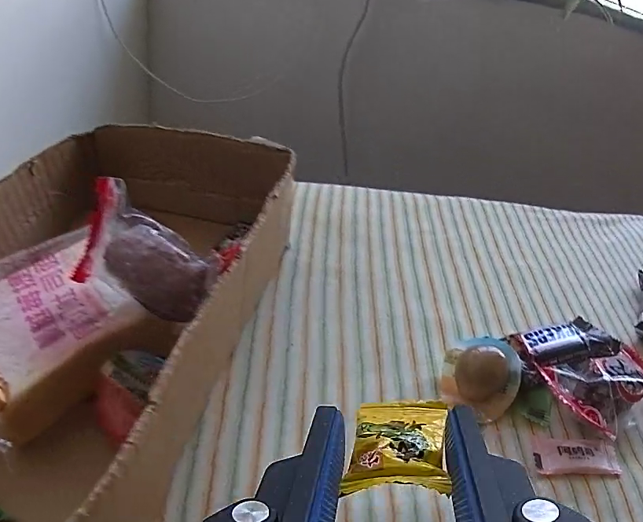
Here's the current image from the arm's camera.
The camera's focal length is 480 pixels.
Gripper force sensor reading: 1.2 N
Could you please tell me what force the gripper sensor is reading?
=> 1.2 N
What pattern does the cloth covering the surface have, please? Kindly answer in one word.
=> Striped
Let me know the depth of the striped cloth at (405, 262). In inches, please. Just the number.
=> 12.2
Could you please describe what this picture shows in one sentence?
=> A gripper holds a small packaged item above a cloth-covered surface, with an open box of packaged goods on the left and more wrapped items on the right.
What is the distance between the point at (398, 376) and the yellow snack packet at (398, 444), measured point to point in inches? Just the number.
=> 4.4
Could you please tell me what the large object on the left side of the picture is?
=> An open cardboard box
